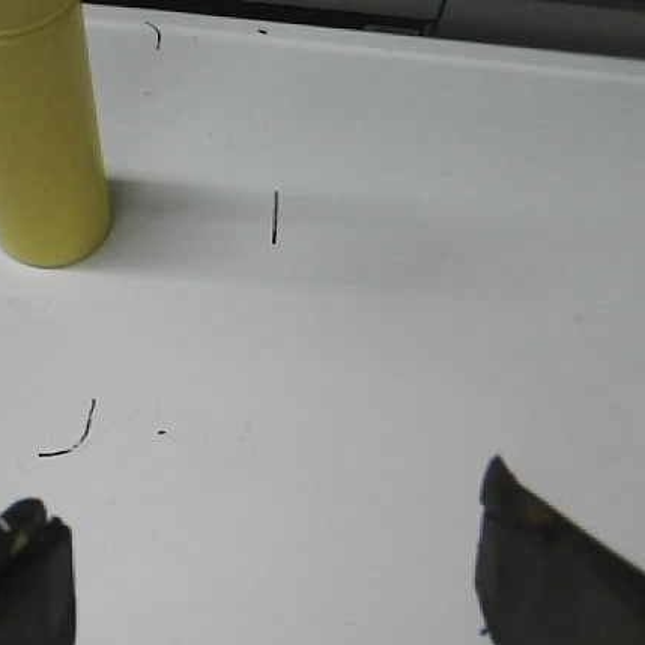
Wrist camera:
Gripper-frame vertical error to the bottle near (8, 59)?
Up: 7.2 cm.
Determine whether the bottle is positioned to the right of the gripper in the frame.
No.
Forward gap along the gripper's pointing direction between gripper tips and the bottle?
19.4 cm.
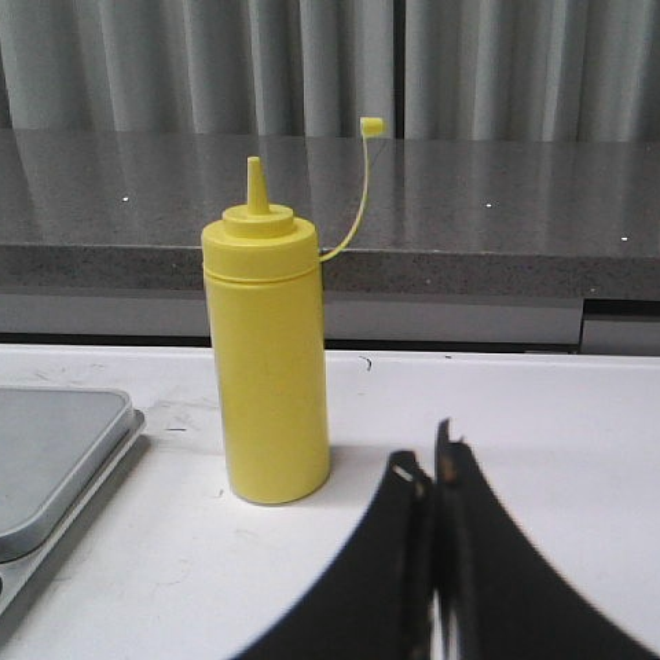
Determine whether the bottle is positioned to the right of the gripper in the frame.
No.
Forward gap along the gripper's pointing direction between gripper tips and the bottle?
23.8 cm.
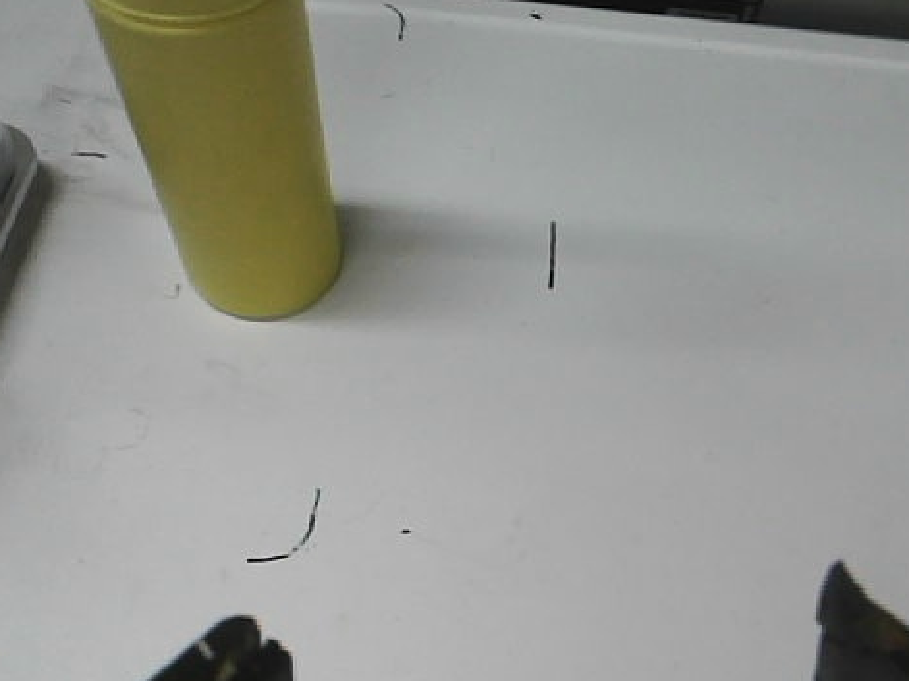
Determine whether the cup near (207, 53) is positioned to the right of the gripper in the frame.
No.
Forward gap along the gripper's pointing direction between gripper tips and the cup?
19.5 cm.
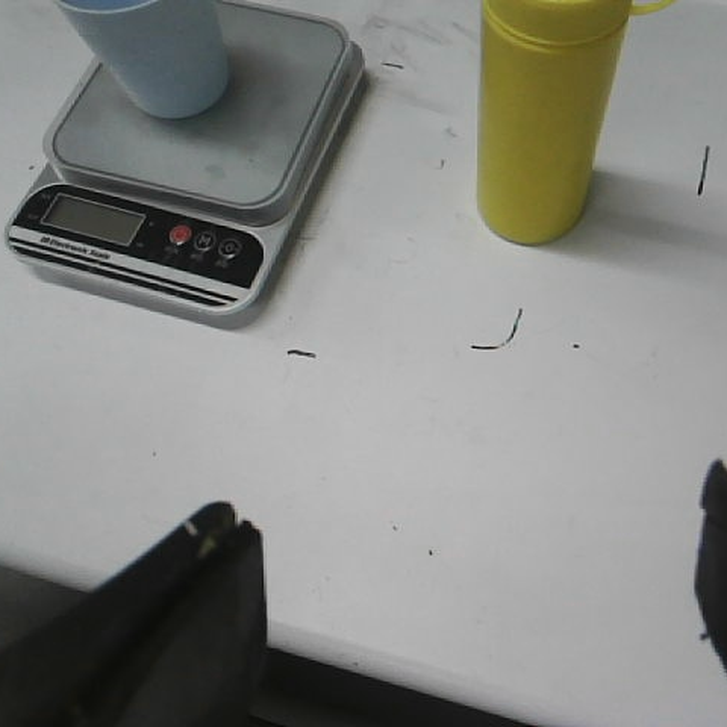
Determine whether the cup near (159, 46) is positioned to the right of the gripper in the frame.
No.
Forward gap along the gripper's pointing direction between gripper tips and the scale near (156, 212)?
31.3 cm.
